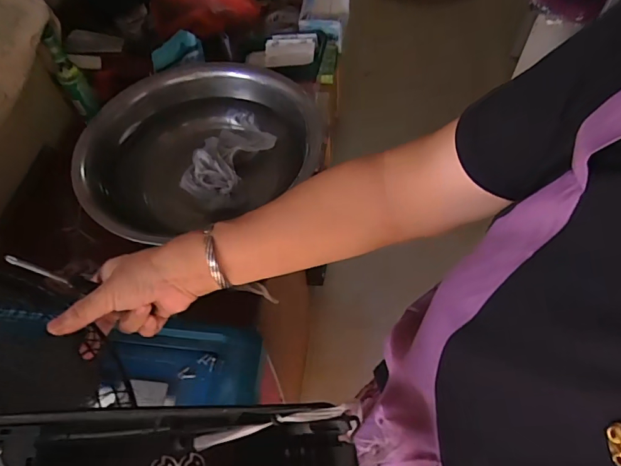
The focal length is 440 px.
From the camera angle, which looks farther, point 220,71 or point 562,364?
point 220,71

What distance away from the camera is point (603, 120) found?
0.187 m

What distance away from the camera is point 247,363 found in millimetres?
460

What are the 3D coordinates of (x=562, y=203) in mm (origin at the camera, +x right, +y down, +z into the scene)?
(117, -14, 206)

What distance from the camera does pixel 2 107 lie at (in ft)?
2.064

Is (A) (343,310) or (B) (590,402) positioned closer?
(B) (590,402)

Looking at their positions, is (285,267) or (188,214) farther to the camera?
(188,214)

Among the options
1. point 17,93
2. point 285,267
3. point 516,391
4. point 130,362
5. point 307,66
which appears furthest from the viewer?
point 307,66

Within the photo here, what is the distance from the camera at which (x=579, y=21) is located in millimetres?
1669

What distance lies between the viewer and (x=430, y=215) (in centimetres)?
35.8

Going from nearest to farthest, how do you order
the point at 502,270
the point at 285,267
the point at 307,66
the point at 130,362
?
the point at 502,270 → the point at 285,267 → the point at 130,362 → the point at 307,66

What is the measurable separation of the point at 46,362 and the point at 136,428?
0.314 metres

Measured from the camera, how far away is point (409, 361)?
0.932ft

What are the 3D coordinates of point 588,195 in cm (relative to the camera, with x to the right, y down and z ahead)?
(12.0, -1.6, 19.3)

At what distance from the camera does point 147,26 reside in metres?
1.036

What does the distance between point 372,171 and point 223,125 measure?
425 millimetres

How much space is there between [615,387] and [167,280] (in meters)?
0.321

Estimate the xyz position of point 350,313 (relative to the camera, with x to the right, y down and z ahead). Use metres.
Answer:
(0.111, 0.226, 1.249)

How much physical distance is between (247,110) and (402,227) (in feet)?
1.447

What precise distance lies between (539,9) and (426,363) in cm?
188.8

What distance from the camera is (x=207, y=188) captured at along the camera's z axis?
629mm

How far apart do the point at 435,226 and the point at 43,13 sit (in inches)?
24.87

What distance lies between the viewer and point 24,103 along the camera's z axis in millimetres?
678
